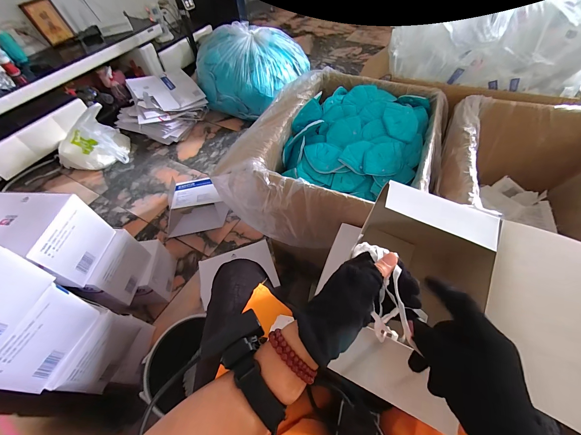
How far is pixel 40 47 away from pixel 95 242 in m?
1.736

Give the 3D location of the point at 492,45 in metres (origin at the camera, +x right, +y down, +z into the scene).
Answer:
(0.553, -0.470, 0.707)

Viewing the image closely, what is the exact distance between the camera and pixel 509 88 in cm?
76.0

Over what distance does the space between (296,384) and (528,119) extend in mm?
949

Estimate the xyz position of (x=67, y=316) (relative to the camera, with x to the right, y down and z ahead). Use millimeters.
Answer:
(-511, 227, 593)

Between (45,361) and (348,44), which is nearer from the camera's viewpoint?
(45,361)

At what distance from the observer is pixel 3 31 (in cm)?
139.6

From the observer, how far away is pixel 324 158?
774mm

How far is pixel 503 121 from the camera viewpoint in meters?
0.782

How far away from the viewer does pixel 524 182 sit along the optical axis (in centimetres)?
84.3

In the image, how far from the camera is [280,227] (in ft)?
2.345

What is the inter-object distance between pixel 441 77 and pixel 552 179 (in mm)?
471

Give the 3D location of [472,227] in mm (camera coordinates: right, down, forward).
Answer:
(300, 16, 427)

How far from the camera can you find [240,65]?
1495 millimetres

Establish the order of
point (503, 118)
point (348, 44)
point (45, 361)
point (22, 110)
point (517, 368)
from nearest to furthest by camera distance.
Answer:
point (517, 368), point (45, 361), point (503, 118), point (22, 110), point (348, 44)

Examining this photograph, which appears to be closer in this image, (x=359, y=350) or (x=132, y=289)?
(x=359, y=350)

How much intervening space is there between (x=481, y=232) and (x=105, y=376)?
3.117 ft

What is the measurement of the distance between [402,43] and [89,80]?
183.3 centimetres

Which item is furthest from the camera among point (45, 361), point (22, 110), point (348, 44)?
point (348, 44)

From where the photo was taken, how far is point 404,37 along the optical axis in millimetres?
880

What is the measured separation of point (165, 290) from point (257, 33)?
153.2cm

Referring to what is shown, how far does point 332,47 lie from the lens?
2.178 meters

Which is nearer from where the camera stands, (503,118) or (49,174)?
(503,118)
